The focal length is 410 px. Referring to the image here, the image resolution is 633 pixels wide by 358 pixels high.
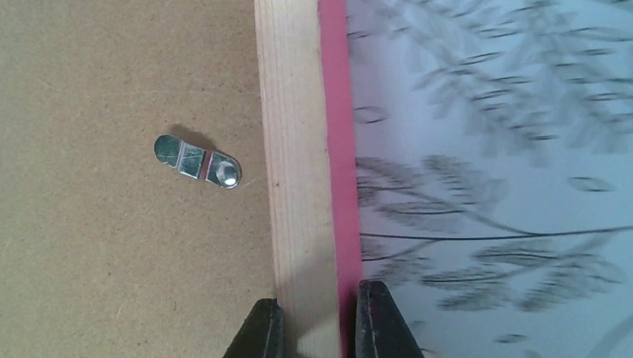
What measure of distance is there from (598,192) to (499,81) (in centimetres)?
2.9

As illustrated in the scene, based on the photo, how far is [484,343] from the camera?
0.09m

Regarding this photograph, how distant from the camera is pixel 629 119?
0.08 meters

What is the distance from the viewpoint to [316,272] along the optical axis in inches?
3.29

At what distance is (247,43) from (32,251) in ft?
0.33

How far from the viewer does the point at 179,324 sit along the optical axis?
11.3 cm

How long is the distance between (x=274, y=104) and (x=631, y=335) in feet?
0.28

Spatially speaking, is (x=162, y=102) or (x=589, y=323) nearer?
(x=589, y=323)

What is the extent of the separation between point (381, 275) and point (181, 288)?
55 mm

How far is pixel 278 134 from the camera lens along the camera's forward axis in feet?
0.28

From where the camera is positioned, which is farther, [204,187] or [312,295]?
[204,187]

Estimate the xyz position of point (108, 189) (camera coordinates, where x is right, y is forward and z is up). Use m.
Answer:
(-0.061, 0.115, -0.003)

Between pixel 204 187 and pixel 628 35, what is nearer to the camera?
pixel 628 35

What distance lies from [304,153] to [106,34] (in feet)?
0.24

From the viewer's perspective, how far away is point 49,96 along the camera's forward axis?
0.394ft

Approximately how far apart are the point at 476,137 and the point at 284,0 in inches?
1.98

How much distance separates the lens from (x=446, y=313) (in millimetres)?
95

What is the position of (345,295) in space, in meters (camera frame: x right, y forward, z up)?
(0.006, 0.086, -0.024)

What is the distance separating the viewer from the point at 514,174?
88 mm

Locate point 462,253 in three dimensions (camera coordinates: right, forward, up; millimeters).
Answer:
(32, 93, -17)

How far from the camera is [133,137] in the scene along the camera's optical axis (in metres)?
0.11
